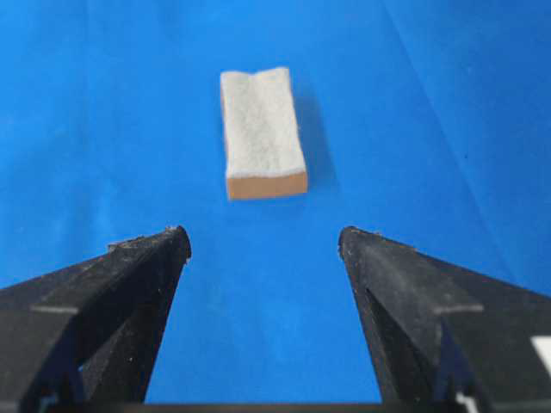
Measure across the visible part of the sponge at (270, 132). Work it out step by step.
True span ~ 5.3 cm
Edge pixels: (225, 136), (297, 130)
Span in pixels = sqrt((297 - 225)**2 + (136 - 130)**2) = 72 px
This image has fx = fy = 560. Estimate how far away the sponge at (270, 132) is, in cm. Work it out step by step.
Depth = focal length * true span / span in pixels = 560 * 5.3 / 72 = 41.2 cm
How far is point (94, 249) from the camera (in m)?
0.382
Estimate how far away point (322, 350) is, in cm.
33.7
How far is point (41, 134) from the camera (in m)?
0.445
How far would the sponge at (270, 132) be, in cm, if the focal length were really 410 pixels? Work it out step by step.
Depth = focal length * true span / span in pixels = 410 * 5.3 / 72 = 30.2 cm
